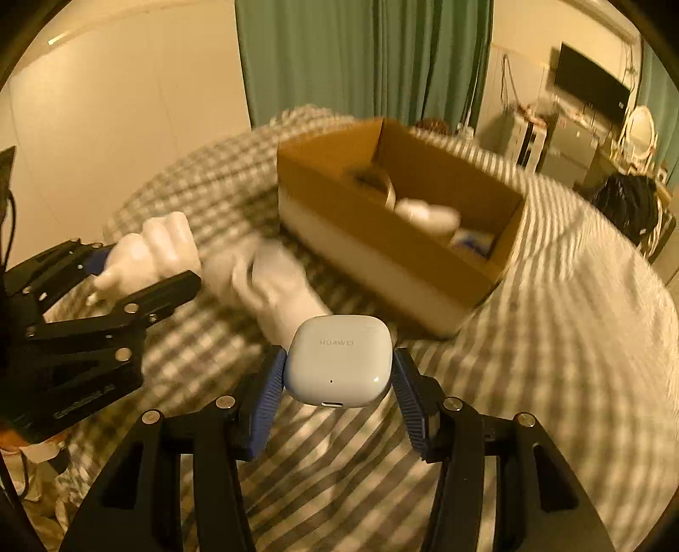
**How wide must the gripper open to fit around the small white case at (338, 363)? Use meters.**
0.044 meters

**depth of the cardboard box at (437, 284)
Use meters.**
0.190 meters

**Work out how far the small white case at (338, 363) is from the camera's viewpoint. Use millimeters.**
104 millimeters

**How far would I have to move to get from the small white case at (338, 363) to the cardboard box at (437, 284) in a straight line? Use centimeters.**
11.8 centimeters

